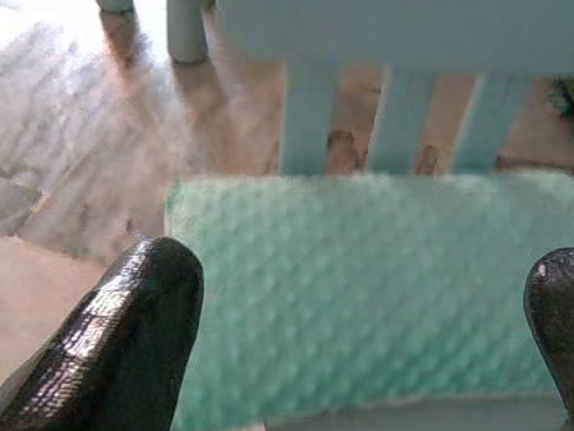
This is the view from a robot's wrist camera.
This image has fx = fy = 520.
Which one's further back, the spot at <93, 243> or the spot at <545, 330>? Answer in a sentence.
The spot at <93, 243> is the more distant one.

Work out which of the spot at <228, 133> and the spot at <423, 183> is closer to the camera. Answer in a sentence.
The spot at <423, 183> is the nearer one.

Does the spot at <30, 123> or the spot at <532, 251> sit farther from the camera? Answer in a sentence.
The spot at <30, 123>, it's more distant.

What's the depth of the spot at <219, 317> in this frame? Roughly is fine. Tell me briefly.
Roughly 16 in from the viewpoint.

Could you tell me how far apart the spot at <423, 183> and the spot at <93, 243> really are? Roughly is fine. Tell me briefly.
Just about 23 in.

Now find how far the spot at <30, 123> is from the spot at <219, 317>. Roughly is fine. Tell me briefly.
~30 in

How far from the spot at <228, 133> is the spot at <532, 251>? Roughly is fine. Tell me briefly.
Estimated: 27 in.

